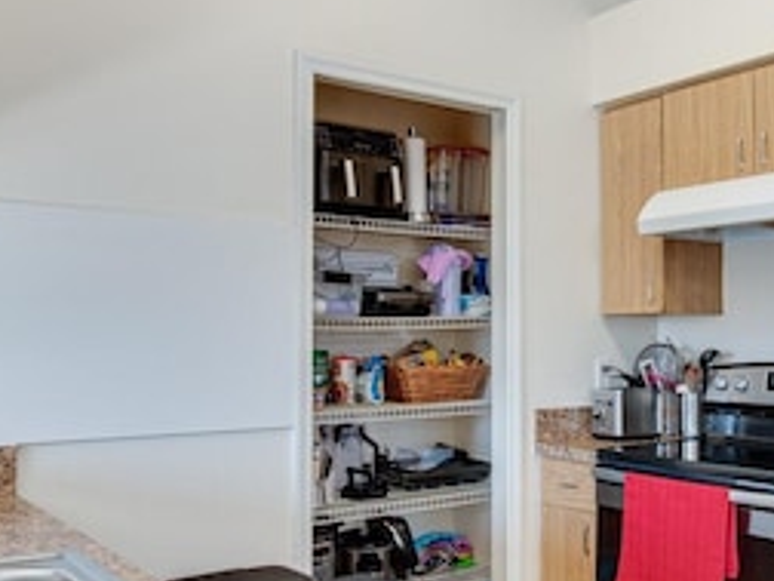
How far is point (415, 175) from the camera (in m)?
3.21
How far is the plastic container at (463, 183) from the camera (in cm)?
345.9
